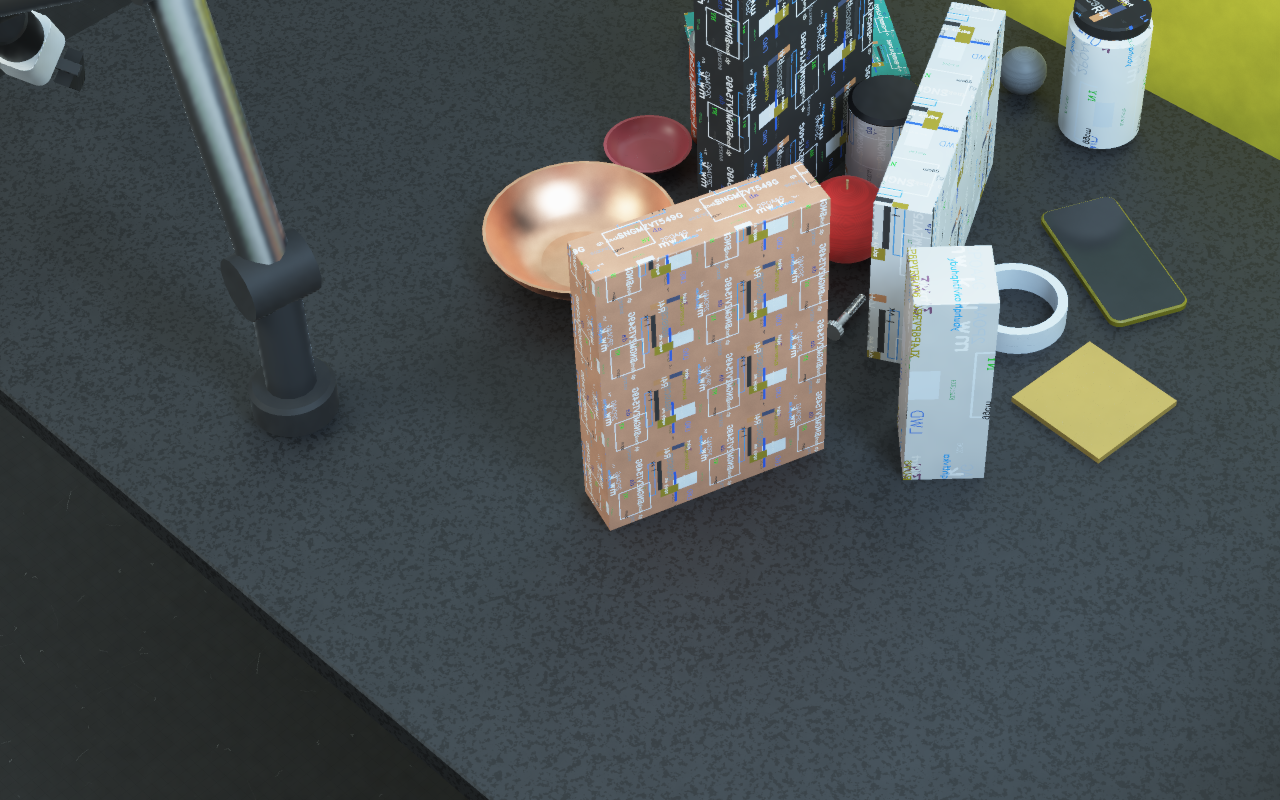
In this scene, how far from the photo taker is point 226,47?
2.624 meters

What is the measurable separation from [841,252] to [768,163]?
0.353ft

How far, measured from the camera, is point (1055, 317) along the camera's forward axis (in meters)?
2.273

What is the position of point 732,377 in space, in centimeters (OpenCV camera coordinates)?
(7.6, -1.8, 208.6)

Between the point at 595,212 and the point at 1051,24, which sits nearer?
the point at 595,212

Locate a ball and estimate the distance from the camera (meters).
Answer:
(1023, 70), 2.493 meters

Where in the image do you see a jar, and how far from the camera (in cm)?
[1105, 71], 239.0 cm

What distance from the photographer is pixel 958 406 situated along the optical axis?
6.922ft

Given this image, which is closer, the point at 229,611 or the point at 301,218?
the point at 301,218

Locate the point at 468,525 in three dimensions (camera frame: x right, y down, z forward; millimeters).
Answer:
(-146, 107, 2157)

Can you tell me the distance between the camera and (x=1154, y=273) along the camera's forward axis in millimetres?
2331

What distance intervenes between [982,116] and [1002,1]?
0.530 m

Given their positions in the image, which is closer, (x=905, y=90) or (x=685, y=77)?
(x=905, y=90)

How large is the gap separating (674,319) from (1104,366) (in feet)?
1.503

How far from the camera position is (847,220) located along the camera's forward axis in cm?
231.2

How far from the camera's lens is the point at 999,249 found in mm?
2373

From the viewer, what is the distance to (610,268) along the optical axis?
6.388 feet

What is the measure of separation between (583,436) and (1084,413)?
0.445 metres

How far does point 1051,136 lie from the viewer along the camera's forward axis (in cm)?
248.2
